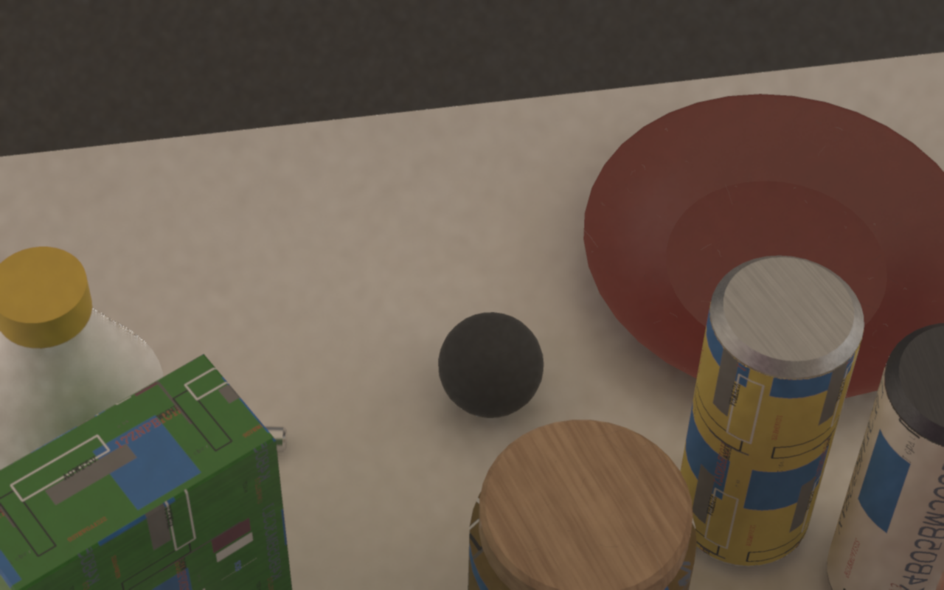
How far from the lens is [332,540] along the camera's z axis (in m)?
0.785

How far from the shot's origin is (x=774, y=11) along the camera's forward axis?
4.669 feet

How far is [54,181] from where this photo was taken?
0.897 metres

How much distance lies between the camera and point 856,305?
69.4 cm

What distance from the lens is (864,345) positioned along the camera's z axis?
2.748 feet

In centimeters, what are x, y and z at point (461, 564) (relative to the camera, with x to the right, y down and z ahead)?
(-0.4, 10.5, 78.0)

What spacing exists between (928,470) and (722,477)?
87 mm

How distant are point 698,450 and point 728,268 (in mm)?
147

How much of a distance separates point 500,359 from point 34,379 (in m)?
0.221

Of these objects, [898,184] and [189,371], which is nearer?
[189,371]

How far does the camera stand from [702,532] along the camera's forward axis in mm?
771

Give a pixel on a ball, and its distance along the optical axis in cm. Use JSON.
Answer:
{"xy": [490, 365], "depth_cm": 79.1}

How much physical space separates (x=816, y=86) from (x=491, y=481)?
33.5cm

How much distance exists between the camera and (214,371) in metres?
0.614

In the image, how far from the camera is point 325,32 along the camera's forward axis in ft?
4.485

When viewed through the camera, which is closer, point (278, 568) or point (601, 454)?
point (278, 568)

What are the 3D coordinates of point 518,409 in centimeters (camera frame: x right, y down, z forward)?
(1.9, 4.6, 80.8)
